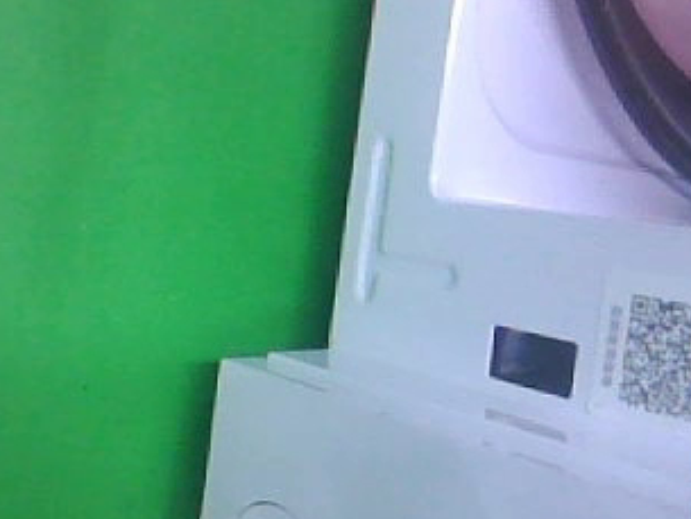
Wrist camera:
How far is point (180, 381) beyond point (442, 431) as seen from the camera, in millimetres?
73 mm
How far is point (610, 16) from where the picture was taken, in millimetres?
280 mm
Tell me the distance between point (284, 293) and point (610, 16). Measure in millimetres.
107 mm
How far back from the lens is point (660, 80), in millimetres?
293 mm
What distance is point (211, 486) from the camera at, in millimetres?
260 mm
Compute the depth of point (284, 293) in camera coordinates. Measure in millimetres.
303 mm
